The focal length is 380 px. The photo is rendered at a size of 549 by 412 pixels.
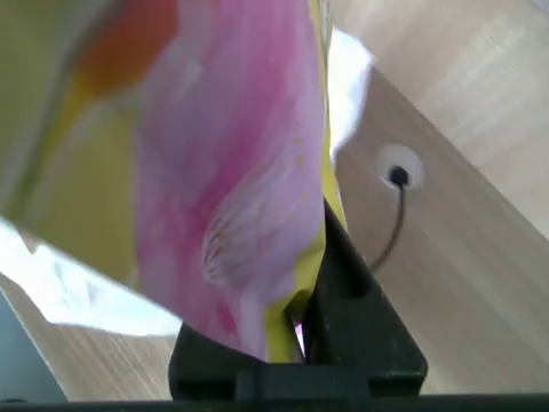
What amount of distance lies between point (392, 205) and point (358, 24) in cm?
20.6

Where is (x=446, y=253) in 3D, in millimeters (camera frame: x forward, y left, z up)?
(420, -183, -51)

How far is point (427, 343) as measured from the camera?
0.38m

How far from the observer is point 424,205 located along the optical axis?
1.421 feet

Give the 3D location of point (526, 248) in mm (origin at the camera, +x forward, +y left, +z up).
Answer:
(439, -276, -47)

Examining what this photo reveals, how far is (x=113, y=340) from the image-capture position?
0.31 metres

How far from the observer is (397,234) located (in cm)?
41.2

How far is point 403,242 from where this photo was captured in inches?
16.24

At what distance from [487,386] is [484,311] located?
0.07m

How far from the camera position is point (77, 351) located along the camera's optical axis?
29.8 centimetres

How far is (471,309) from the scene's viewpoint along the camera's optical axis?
40.3cm

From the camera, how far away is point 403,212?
42.4cm

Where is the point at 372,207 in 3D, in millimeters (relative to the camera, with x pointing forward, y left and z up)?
(419, -105, -2)

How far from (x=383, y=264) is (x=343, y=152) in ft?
0.43

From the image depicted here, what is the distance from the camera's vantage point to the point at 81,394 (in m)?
0.29
